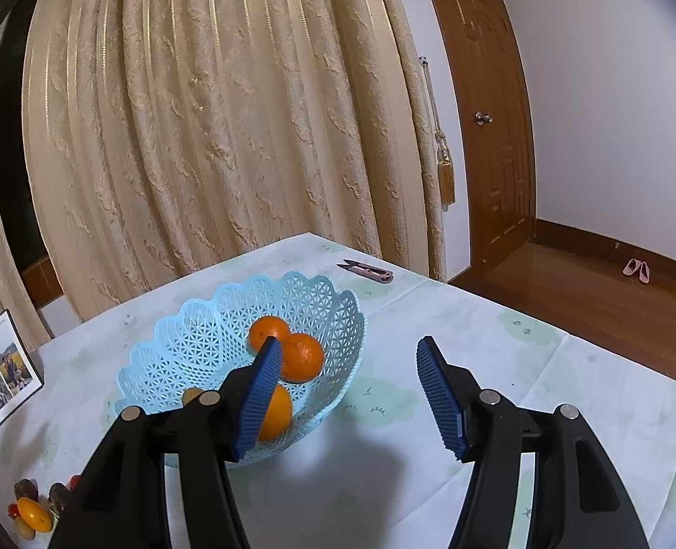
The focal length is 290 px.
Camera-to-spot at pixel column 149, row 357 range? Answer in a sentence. I'd say 0.217 m.
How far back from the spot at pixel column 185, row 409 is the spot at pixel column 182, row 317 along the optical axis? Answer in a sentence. Depth difference is 0.195 m.
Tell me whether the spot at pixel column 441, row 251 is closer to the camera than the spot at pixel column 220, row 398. No
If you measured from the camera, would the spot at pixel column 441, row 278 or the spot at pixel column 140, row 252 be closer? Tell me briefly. Looks like the spot at pixel column 140, row 252.
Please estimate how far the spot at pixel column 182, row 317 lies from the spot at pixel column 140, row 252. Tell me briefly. Straight line: 0.499 m.
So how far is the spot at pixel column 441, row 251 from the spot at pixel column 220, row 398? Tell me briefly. 1.016 m or so.
